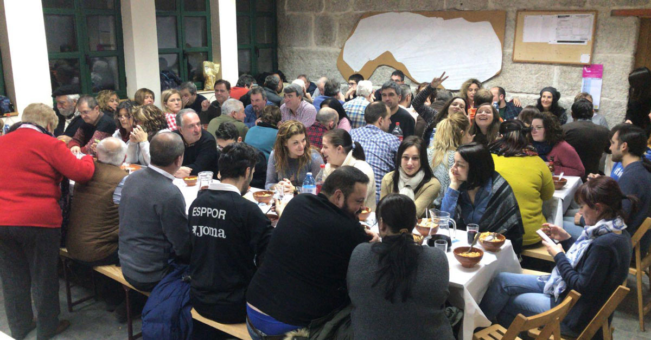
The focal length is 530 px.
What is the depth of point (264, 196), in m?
4.031
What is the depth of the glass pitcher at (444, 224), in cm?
335.4
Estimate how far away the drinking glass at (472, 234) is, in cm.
324.4
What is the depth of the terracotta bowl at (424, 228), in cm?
333.2
